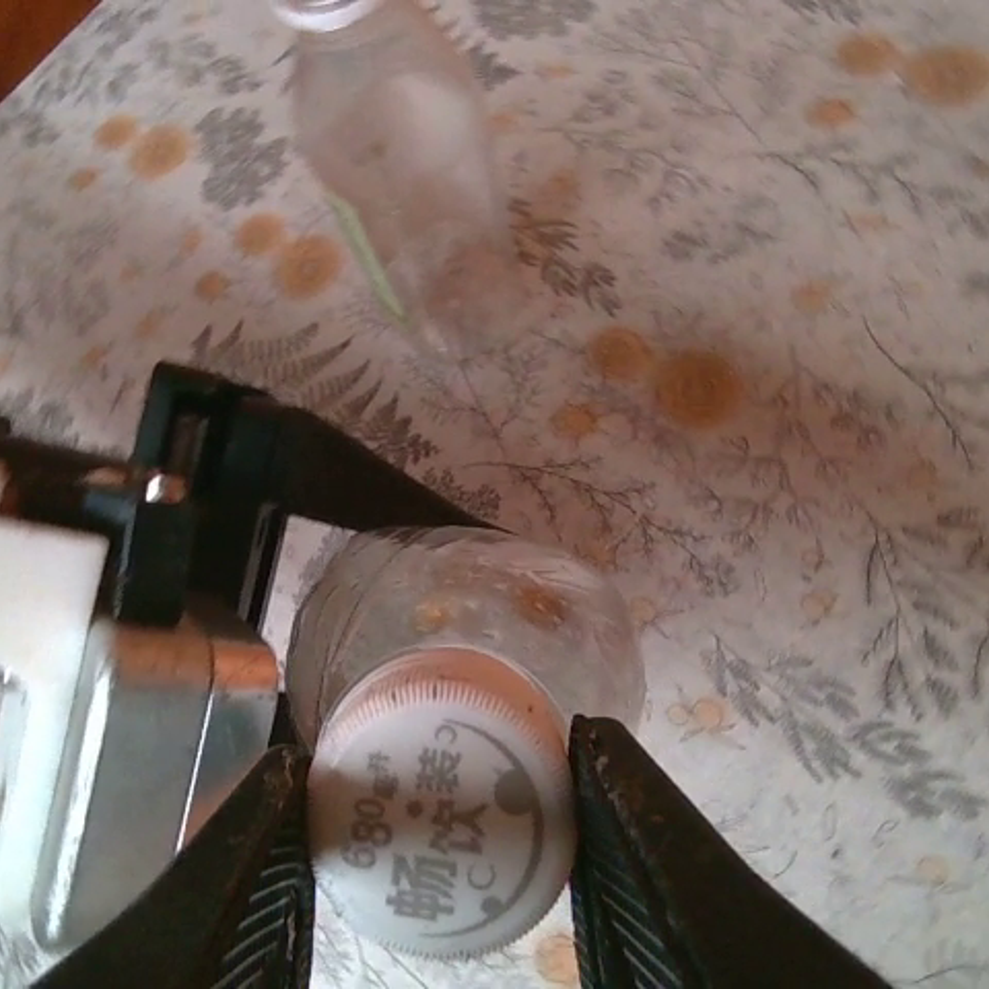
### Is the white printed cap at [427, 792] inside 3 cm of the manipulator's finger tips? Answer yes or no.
yes

